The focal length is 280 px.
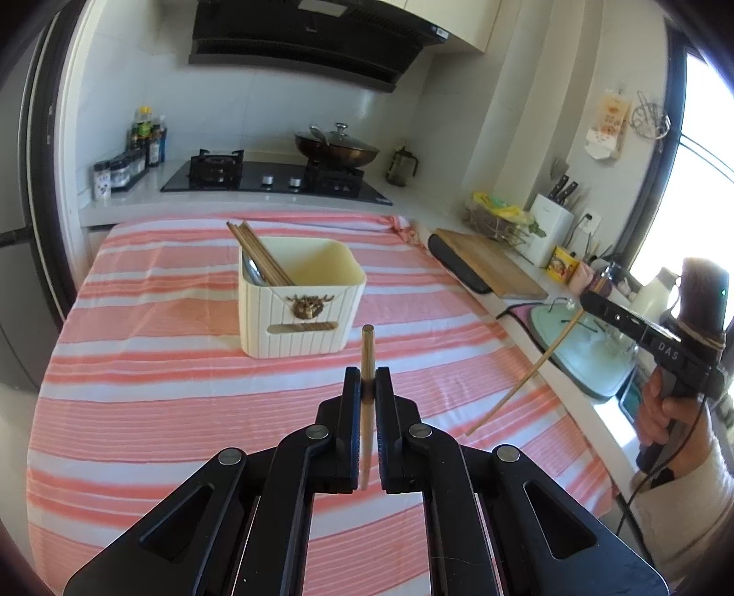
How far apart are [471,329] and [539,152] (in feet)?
2.623

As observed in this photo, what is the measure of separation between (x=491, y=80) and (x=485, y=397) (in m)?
1.068

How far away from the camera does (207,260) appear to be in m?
0.506

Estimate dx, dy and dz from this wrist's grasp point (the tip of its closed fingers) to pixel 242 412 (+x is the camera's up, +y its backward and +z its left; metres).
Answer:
(-0.095, -0.169, 0.146)

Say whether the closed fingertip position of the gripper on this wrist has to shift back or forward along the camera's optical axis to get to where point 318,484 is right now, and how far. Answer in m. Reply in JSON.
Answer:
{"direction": "back", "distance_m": 0.067}

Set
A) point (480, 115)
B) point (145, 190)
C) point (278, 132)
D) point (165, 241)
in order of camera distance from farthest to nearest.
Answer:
point (278, 132)
point (480, 115)
point (145, 190)
point (165, 241)

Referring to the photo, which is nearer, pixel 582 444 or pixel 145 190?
pixel 582 444

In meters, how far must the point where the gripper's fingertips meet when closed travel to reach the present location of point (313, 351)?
0.281

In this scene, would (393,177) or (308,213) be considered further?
(393,177)

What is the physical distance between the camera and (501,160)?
94.8cm

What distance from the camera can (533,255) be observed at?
90.5 centimetres

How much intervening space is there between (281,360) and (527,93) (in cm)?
125.9

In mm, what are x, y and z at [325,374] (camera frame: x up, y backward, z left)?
(-98, -382, 54)

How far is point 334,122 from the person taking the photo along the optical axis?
42.97 inches

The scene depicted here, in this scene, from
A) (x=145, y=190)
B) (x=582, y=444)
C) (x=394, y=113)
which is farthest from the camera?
(x=394, y=113)

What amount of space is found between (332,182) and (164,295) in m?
0.721

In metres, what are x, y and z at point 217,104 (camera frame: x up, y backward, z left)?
(0.825, -0.841, 0.610)

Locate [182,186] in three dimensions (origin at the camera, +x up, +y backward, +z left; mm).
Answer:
(338, -647, 525)

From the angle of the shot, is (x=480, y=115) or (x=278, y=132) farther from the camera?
(x=278, y=132)

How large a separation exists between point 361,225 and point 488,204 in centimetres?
51.1

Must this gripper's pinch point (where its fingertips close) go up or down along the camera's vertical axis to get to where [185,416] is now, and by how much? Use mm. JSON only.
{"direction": "down", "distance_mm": 98}

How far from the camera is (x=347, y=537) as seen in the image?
21.5 cm

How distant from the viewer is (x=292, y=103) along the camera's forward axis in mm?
970

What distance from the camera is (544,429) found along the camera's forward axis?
384 mm

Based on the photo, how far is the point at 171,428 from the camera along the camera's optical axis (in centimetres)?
24.7

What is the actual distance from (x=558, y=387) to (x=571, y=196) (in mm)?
754

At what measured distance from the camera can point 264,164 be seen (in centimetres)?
101.7
